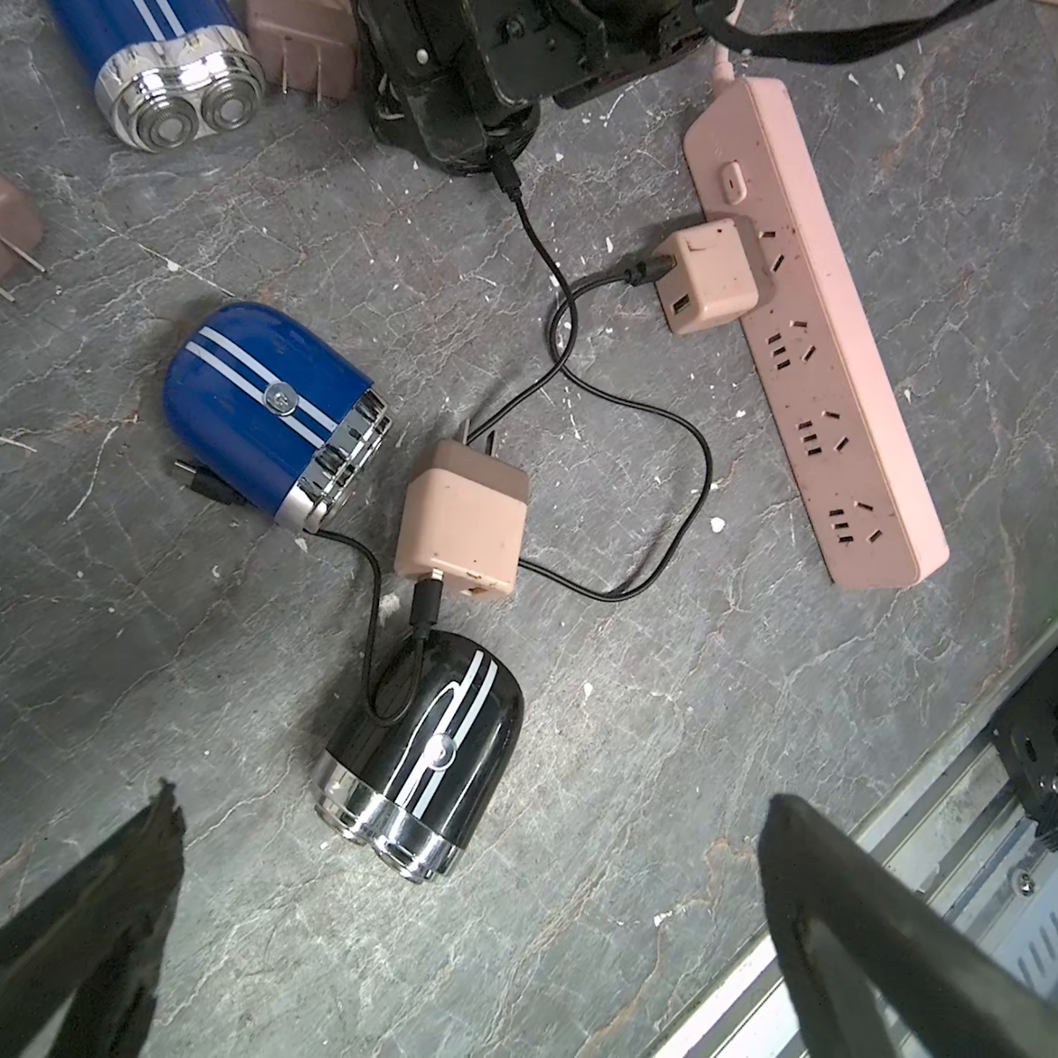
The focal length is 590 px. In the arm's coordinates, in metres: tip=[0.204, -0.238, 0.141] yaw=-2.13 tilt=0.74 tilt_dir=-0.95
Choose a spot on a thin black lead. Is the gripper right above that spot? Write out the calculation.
Thin black lead: at (538, 239)
Where the gripper would land: (370, 741)
Offset right in the image ≈ 0.073 m
Offset up in the image ≈ 0.193 m
Image right, in the arm's axes = (cos(yaw), sin(yaw)) = (cos(-2.13), sin(-2.13)) = (-0.531, -0.848)
Image up, in the arm's axes = (-sin(yaw), cos(yaw)) = (0.848, -0.531)
Move = offset right * image right + offset up * image up = 0.073 * (-0.531, -0.848) + 0.193 * (0.848, -0.531) = (0.125, -0.164) m
Goal = tip + move = (0.204, -0.238) + (0.125, -0.164) = (0.329, -0.402) m
Distance to move = sqrt(0.125^2 + (-0.164)^2) = 0.206 m
Lined up (within 0.02 m)? 0.206 >= 0.02, so no
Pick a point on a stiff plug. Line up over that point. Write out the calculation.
Stiff plug: at (507, 177)
Where the gripper would land: (370, 741)
Offset right in the image ≈ 0.050 m
Offset up in the image ≈ 0.203 m
Image right, in the arm's axes = (cos(yaw), sin(yaw)) = (cos(-2.13), sin(-2.13)) = (-0.531, -0.848)
Image up, in the arm's axes = (-sin(yaw), cos(yaw)) = (0.848, -0.531)
Move = offset right * image right + offset up * image up = 0.050 * (-0.531, -0.848) + 0.203 * (0.848, -0.531) = (0.146, -0.150) m
Goal = tip + move = (0.204, -0.238) + (0.146, -0.150) = (0.350, -0.388) m
Distance to move = sqrt(0.146^2 + (-0.150)^2) = 0.209 m
Already lined up (within 0.02 m)? 0.209 >= 0.02, so no
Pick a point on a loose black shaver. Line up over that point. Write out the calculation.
Loose black shaver: at (423, 752)
Where the gripper would land: (370, 741)
Offset right in the image ≈ 0.017 m
Offset up in the image ≈ -0.004 m
Image right, in the arm's axes = (cos(yaw), sin(yaw)) = (cos(-2.13), sin(-2.13)) = (-0.531, -0.848)
Image up, in the arm's axes = (-sin(yaw), cos(yaw)) = (0.848, -0.531)
Move = offset right * image right + offset up * image up = 0.017 * (-0.531, -0.848) + (-0.004) * (0.848, -0.531) = (-0.012, -0.012) m
Goal = tip + move = (0.204, -0.238) + (-0.012, -0.012) = (0.192, -0.250) m
Distance to move = sqrt((-0.012)^2 + (-0.012)^2) = 0.017 m
Already lined up (within 0.02 m)? 0.017 < 0.02, so yes
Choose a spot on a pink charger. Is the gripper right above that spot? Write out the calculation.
Pink charger: at (463, 532)
Where the gripper would land: (370, 741)
Offset right in the image ≈ 0.029 m
Offset up in the image ≈ 0.062 m
Image right, in the arm's axes = (cos(yaw), sin(yaw)) = (cos(-2.13), sin(-2.13)) = (-0.531, -0.848)
Image up, in the arm's axes = (-sin(yaw), cos(yaw)) = (0.848, -0.531)
Move = offset right * image right + offset up * image up = 0.029 * (-0.531, -0.848) + 0.062 * (0.848, -0.531) = (0.037, -0.058) m
Goal = tip + move = (0.204, -0.238) + (0.037, -0.058) = (0.241, -0.296) m
Distance to move = sqrt(0.037^2 + (-0.058)^2) = 0.069 m
Lined up (within 0.02 m)? 0.069 >= 0.02, so no
